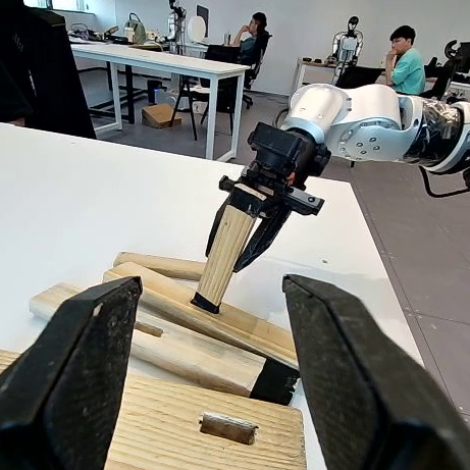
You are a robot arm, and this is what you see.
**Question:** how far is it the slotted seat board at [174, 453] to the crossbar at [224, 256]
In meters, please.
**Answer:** I get 0.15 meters.

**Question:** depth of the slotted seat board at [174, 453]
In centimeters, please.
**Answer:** Approximately 19 centimeters.

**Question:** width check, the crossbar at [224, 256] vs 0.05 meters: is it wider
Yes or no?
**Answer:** No

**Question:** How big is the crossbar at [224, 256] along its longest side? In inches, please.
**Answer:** 3 inches end to end.

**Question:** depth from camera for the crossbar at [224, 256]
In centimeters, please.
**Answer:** I'd say 26 centimeters.

